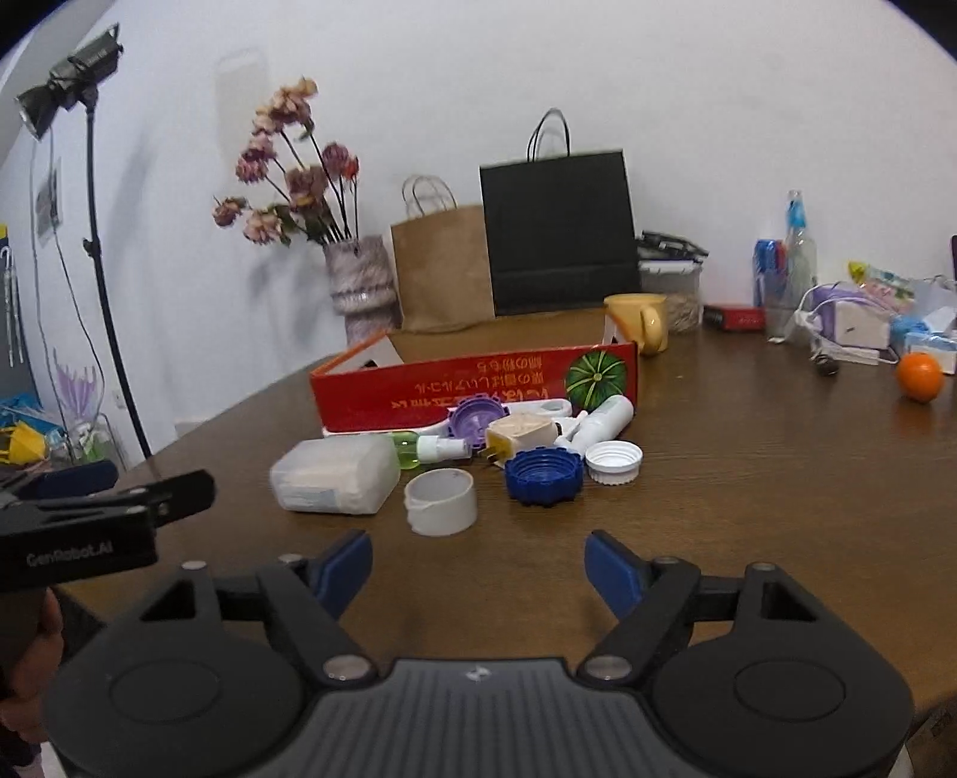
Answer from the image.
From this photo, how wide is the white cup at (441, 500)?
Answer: 1.8 inches
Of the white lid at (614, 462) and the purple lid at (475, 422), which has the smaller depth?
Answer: The white lid
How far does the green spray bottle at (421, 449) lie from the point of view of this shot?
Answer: 14.2 inches
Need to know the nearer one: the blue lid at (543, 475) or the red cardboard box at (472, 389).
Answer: The blue lid
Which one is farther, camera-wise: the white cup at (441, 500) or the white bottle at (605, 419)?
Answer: The white bottle
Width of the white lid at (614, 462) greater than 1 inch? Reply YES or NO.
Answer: YES
